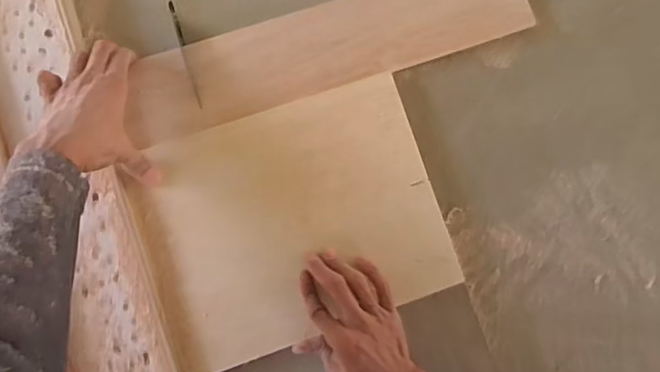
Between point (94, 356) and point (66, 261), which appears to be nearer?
point (66, 261)

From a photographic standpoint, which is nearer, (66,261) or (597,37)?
(66,261)

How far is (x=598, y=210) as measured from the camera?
0.61 m

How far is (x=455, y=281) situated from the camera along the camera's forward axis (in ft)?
1.92

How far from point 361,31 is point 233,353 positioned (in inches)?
14.86

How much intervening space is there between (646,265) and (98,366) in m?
0.61

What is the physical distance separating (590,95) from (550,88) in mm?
46

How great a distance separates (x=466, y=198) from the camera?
615mm

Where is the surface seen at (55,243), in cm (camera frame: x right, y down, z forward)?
(-21.3, 4.4, 43.5)

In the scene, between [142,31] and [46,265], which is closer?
[46,265]

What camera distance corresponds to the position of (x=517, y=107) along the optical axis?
2.043 feet

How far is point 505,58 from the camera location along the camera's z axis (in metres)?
0.62

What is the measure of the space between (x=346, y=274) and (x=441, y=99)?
0.754 ft

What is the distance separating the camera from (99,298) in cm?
58.0

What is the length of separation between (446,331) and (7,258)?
0.43 m

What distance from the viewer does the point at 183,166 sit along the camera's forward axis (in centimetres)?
58.9

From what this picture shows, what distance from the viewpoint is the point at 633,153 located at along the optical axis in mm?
612

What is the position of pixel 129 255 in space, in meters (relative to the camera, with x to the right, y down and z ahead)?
(-0.209, 0.072, 0.584)

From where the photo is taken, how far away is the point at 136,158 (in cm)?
56.6

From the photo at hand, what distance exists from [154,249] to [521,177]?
0.42 metres

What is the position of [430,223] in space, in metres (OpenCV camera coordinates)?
(0.111, 0.042, 0.593)
